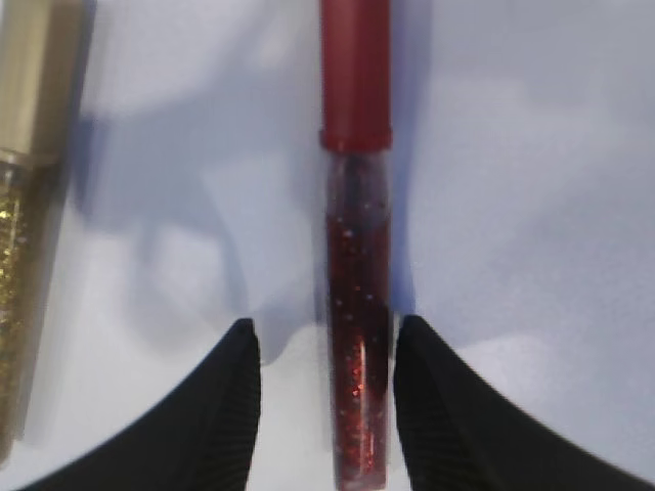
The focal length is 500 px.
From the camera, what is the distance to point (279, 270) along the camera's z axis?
0.118 meters

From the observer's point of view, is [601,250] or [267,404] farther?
[267,404]

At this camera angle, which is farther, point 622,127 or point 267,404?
point 267,404

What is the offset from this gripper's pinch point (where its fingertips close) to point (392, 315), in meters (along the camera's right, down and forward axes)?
(0.016, -0.004, 0.000)

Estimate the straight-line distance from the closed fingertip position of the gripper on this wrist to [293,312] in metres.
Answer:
0.009

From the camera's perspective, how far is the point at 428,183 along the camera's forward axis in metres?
0.106

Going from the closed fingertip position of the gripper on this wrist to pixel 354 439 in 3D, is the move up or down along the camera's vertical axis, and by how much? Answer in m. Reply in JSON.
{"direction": "down", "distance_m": 0.026}

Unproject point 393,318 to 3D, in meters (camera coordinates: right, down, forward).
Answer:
(0.015, 0.022, 0.121)

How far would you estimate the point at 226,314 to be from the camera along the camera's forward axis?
124mm

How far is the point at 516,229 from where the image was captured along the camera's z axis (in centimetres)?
11.0

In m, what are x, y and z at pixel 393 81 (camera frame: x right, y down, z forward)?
(0.012, -0.028, 0.098)

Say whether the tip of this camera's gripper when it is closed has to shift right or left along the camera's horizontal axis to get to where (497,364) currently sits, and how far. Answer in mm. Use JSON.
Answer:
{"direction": "right", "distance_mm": 43}

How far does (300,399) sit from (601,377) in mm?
76

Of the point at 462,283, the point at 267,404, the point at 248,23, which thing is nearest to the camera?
the point at 248,23

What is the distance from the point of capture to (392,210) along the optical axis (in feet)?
0.356

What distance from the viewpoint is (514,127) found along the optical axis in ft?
0.329

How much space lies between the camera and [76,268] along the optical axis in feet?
0.400

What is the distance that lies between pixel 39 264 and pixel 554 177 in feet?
0.376

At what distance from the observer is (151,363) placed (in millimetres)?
133

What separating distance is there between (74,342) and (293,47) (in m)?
0.095

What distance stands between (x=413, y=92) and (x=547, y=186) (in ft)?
0.113

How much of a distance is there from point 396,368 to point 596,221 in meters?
0.053

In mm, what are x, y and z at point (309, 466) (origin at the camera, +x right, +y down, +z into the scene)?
(-6, 69, 145)

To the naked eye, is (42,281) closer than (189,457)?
No

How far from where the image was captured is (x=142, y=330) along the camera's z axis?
0.422 ft

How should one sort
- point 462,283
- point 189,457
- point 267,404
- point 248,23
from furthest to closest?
1. point 267,404
2. point 462,283
3. point 248,23
4. point 189,457
